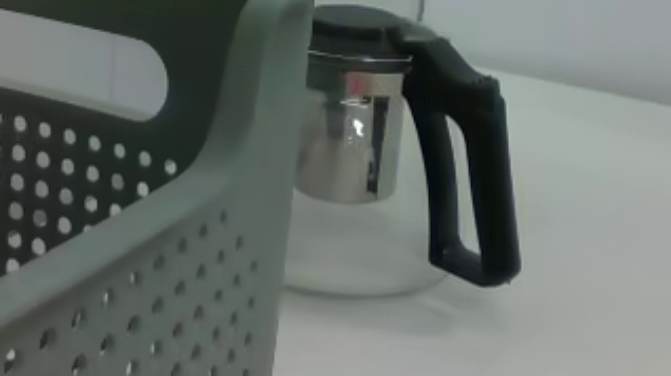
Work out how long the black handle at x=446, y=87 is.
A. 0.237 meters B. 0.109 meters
B

